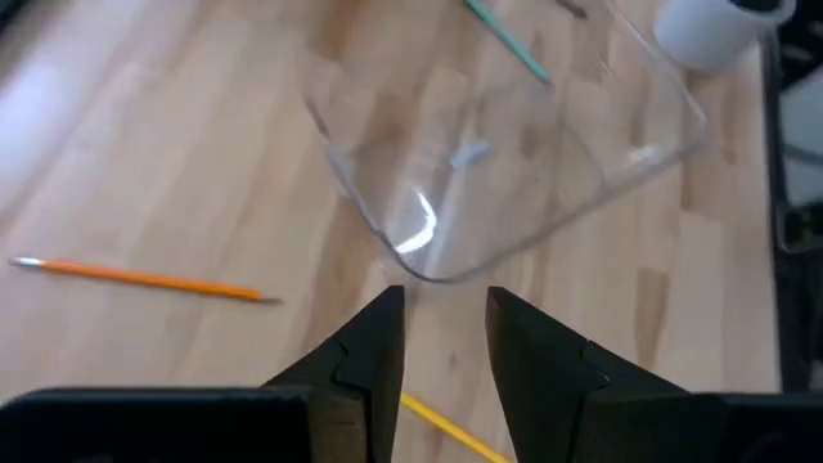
- Based on this wrist cam shot, is the green pen at x=516, y=46 left of where the TCP is now?
- no
- Based on this wrist cam shot, is the yellow pencil at x=458, y=436 left of where the TCP is now?
- no
- Based on this wrist cam shot, is the yellow-orange pencil at x=64, y=268 left of where the TCP is now?
- yes
- how far ahead of the gripper tips is the yellow pencil at x=458, y=436 along its axis
- about 5.5 inches
- If we only count the gripper's forward direction, how far is the yellow-orange pencil at x=64, y=268 from the fingertips?
- about 7.1 inches
- What is the projected distance from the fingertips to the green pen at x=516, y=46 along the approach direction?
- about 15.2 inches
